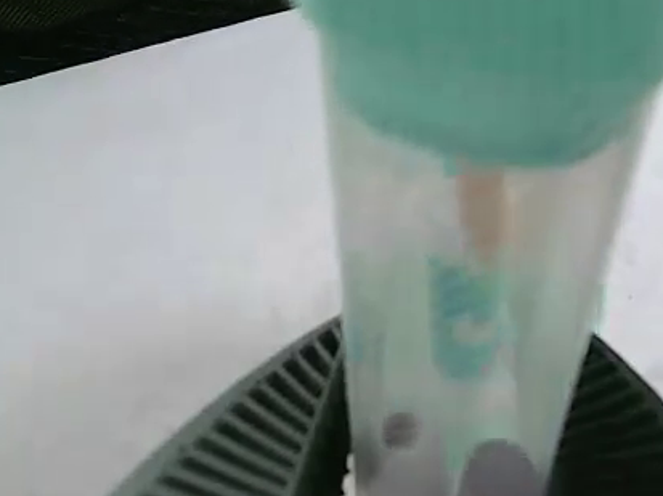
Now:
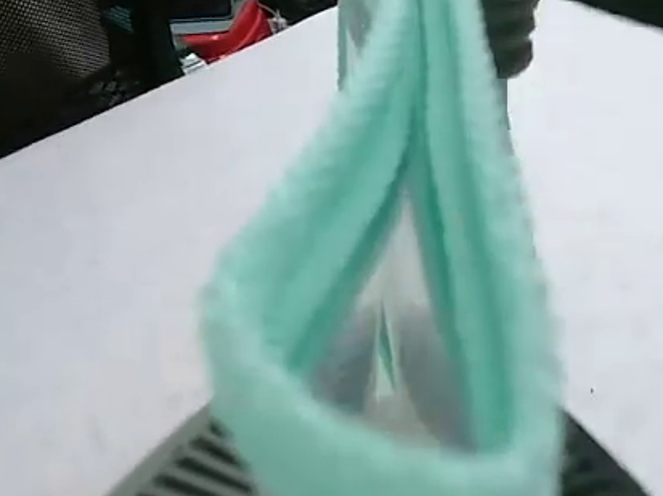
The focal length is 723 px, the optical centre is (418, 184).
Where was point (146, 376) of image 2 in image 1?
[324, 253]
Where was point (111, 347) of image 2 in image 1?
[294, 217]
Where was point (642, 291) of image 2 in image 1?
out of view
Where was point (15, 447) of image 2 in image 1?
[196, 289]
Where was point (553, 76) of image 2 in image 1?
out of view
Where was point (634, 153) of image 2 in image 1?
out of view
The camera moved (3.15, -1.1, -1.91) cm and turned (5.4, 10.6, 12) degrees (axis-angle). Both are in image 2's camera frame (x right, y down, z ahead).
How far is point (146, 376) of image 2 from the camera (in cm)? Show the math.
Match in image 1: (324, 253)
Lens distortion: small
Without the rotation = (324, 253) rotated by (-5.4, -10.6, -12) degrees = (206, 360)
Shift in x = 206 - 146 = 60 px
Pixels from centre = 206 - 418 = -212 px
Depth = (focal length * move right - pixels from centre * move ahead) / shift = (723 * 3.15 - (-212) * (-1.91)) / 60 = (2277.45 - 404.92) / 60 = 1872.53 / 60 = 31.2 cm
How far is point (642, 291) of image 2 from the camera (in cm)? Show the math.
Match in image 1: out of view, so can't triangulate
Depth by eye ≈ 33.3 cm
